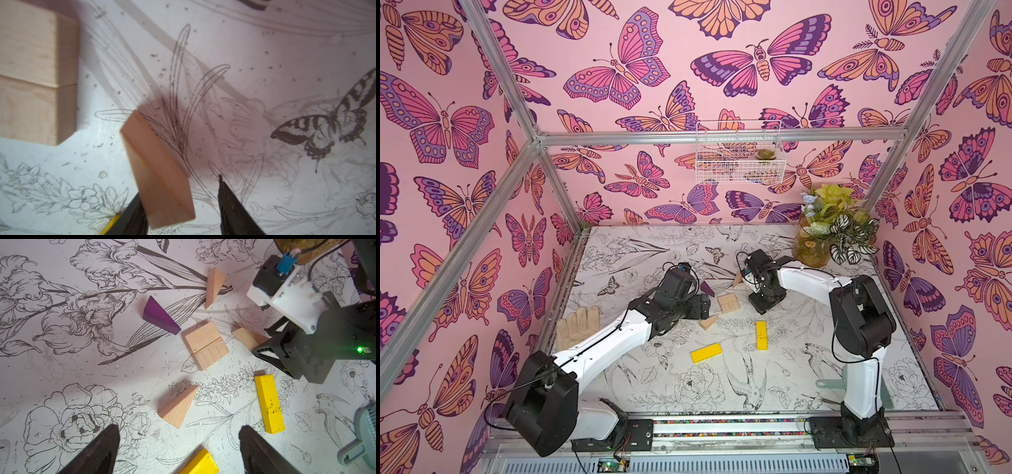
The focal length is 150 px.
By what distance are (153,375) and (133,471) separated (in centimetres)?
11.6

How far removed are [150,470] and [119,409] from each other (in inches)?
3.39

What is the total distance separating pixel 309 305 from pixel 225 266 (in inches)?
7.03

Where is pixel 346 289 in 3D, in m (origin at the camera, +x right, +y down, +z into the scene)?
(0.466, -0.185, 0.455)

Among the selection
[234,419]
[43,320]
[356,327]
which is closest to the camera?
[356,327]

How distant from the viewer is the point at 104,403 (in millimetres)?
193

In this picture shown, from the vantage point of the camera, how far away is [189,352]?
247 mm

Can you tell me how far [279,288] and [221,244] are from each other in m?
0.200

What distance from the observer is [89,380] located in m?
0.191

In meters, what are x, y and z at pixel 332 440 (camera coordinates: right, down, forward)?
(0.296, 0.160, 0.329)

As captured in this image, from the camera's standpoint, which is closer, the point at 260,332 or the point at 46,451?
the point at 46,451

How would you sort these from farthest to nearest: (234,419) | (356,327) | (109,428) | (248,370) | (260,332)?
(260,332), (248,370), (234,419), (356,327), (109,428)

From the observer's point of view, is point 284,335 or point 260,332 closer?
point 284,335

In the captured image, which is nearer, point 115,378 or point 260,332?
point 115,378

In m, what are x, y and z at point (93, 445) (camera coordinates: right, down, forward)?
(-0.048, 0.042, 0.075)

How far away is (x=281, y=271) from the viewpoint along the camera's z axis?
7.25 inches

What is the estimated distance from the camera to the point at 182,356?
0.242 metres

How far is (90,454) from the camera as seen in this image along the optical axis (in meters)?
0.069

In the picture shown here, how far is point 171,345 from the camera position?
0.238 metres

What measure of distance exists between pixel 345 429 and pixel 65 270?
60.1 centimetres

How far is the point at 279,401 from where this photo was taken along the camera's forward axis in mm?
297

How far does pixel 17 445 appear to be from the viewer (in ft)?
0.518

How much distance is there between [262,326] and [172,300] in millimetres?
194
